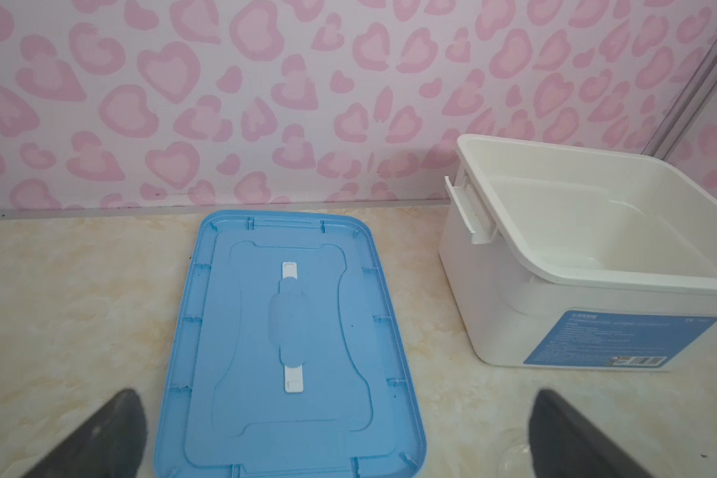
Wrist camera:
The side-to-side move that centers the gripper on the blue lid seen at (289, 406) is 4 centimeters left.
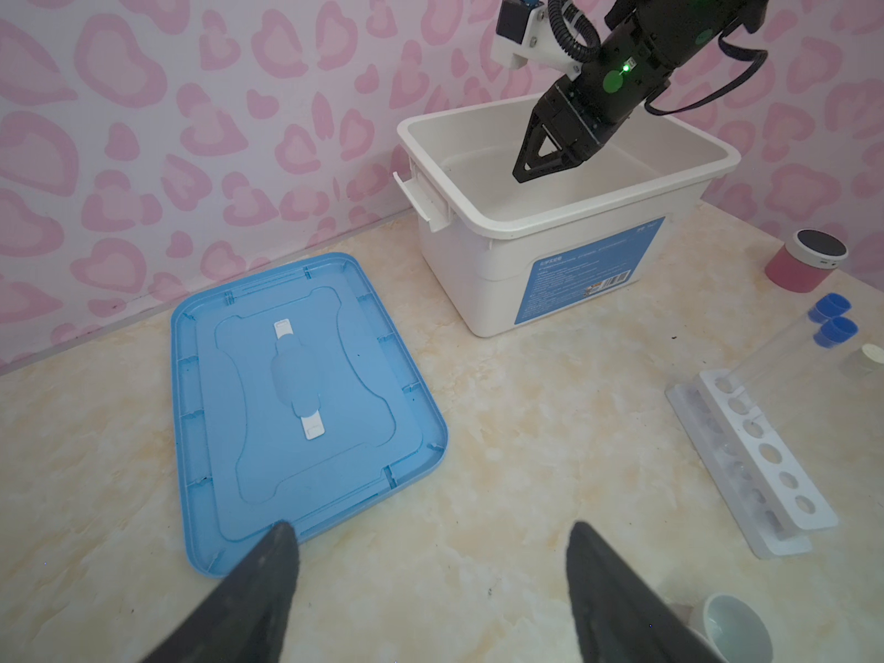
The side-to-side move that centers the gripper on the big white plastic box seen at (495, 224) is 6 centimeters right.
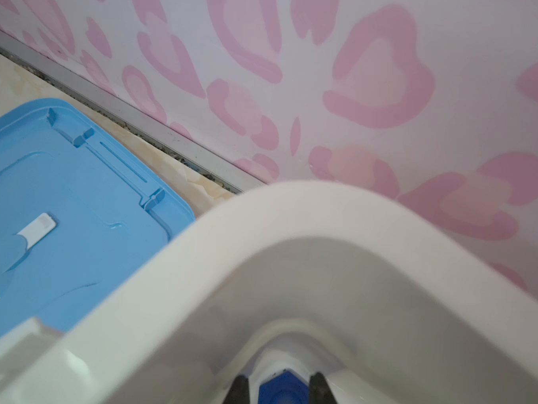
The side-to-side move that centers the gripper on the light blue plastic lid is 23 centimeters left.
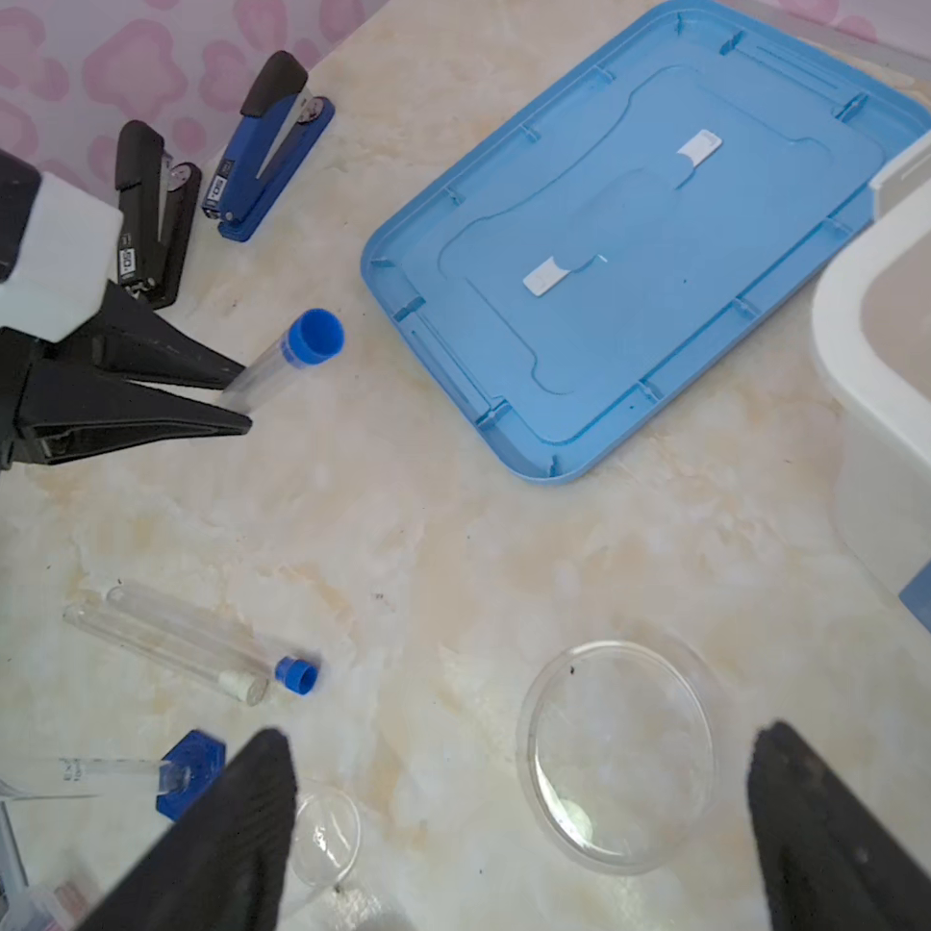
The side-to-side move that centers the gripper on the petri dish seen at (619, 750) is 5 centimeters right.
